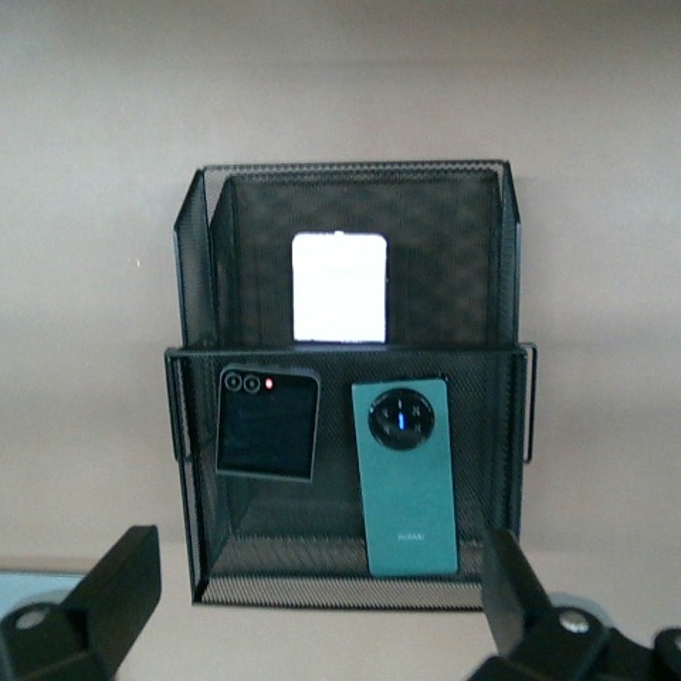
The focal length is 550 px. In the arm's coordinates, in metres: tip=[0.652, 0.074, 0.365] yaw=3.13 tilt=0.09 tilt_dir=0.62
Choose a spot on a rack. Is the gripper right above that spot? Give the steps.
Rack: pixel (190, 283)
Where the gripper would land: (367, 367)
Offset right in the picture: about -0.133 m
Offset up in the picture: about 0.063 m
Picture right, in the arm's axes = (cos(yaw), sin(yaw)) = (cos(3.13), sin(3.13)) = (-1.000, 0.012)
Picture up, in the arm's axes = (-sin(yaw), cos(yaw)) = (-0.012, -1.000)
Move = offset right * picture right + offset up * picture up = -0.133 * (-1.000, 0.012) + 0.063 * (-0.012, -1.000) = (0.132, -0.065) m
New position = tip + move = (0.652, 0.074) + (0.132, -0.065) = (0.784, 0.009) m
Length of the move = sqrt(0.132^2 + (-0.065)^2) = 0.147 m
Lined up (within 0.02 m)? 0.147 >= 0.02, so no
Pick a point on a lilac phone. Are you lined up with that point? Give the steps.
Lilac phone: pixel (339, 288)
Where the gripper would land: (367, 367)
Offset right in the picture: about -0.032 m
Offset up in the picture: about 0.051 m
Picture right, in the arm's axes = (cos(yaw), sin(yaw)) = (cos(3.13), sin(3.13)) = (-1.000, 0.012)
Picture up, in the arm's axes = (-sin(yaw), cos(yaw)) = (-0.012, -1.000)
Move = offset right * picture right + offset up * picture up = -0.032 * (-1.000, 0.012) + 0.051 * (-0.012, -1.000) = (0.031, -0.051) m
New position = tip + move = (0.652, 0.074) + (0.031, -0.051) = (0.683, 0.023) m
Length of the move = sqrt(0.031^2 + (-0.051)^2) = 0.060 m
Lined up (within 0.02 m)? 0.060 >= 0.02, so no
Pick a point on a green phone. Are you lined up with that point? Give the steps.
Green phone: pixel (406, 474)
Where the gripper would land: (367, 367)
Offset right in the picture: about 0.028 m
Offset up in the picture: about -0.076 m
Picture right, in the arm's axes = (cos(yaw), sin(yaw)) = (cos(3.13), sin(3.13)) = (-1.000, 0.012)
Picture up, in the arm's axes = (-sin(yaw), cos(yaw)) = (-0.012, -1.000)
Move = offset right * picture right + offset up * picture up = 0.028 * (-1.000, 0.012) + (-0.076) * (-0.012, -1.000) = (-0.027, 0.076) m
New position = tip + move = (0.652, 0.074) + (-0.027, 0.076) = (0.625, 0.150) m
Length of the move = sqrt((-0.027)^2 + 0.076^2) = 0.081 m
Lined up (within 0.02 m)? 0.081 >= 0.02, so no
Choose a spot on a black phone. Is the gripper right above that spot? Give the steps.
Black phone: pixel (266, 423)
Where the gripper would land: (367, 367)
Offset right in the picture: about -0.075 m
Offset up in the picture: about -0.038 m
Picture right, in the arm's axes = (cos(yaw), sin(yaw)) = (cos(3.13), sin(3.13)) = (-1.000, 0.012)
Picture up, in the arm's axes = (-sin(yaw), cos(yaw)) = (-0.012, -1.000)
Move = offset right * picture right + offset up * picture up = -0.075 * (-1.000, 0.012) + (-0.038) * (-0.012, -1.000) = (0.075, 0.037) m
New position = tip + move = (0.652, 0.074) + (0.075, 0.037) = (0.727, 0.111) m
Length of the move = sqrt(0.075^2 + 0.037^2) = 0.084 m
Lined up (within 0.02 m)? 0.084 >= 0.02, so no
